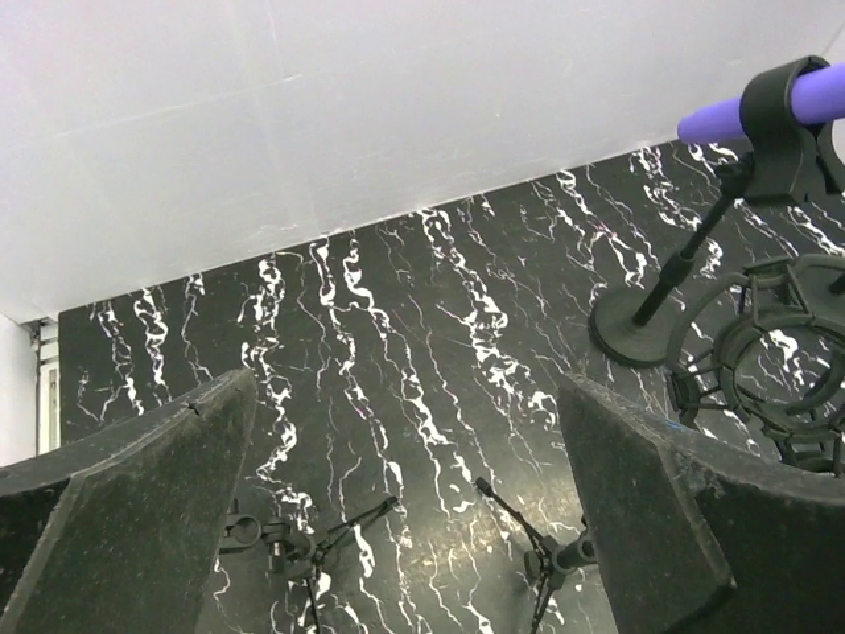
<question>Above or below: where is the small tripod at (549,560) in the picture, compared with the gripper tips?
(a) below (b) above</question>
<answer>(a) below</answer>
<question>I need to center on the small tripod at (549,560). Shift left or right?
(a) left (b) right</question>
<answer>(b) right</answer>
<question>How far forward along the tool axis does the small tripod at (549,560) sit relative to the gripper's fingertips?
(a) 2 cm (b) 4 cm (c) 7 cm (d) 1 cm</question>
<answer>(b) 4 cm</answer>
